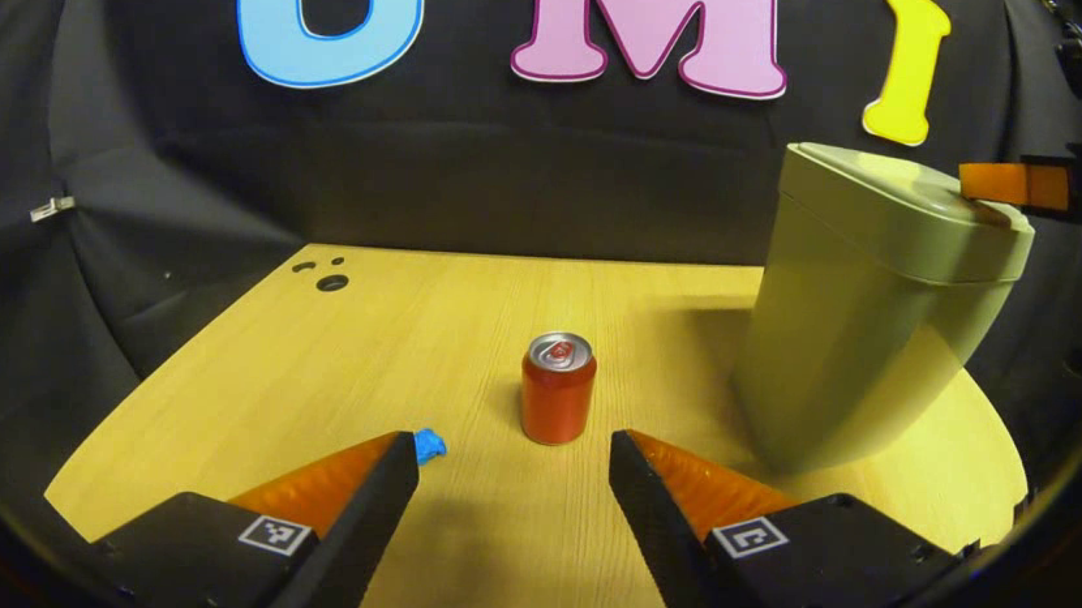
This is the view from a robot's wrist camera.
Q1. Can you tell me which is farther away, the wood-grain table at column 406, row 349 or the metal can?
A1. The wood-grain table.

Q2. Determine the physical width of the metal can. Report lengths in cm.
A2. 5.6cm.

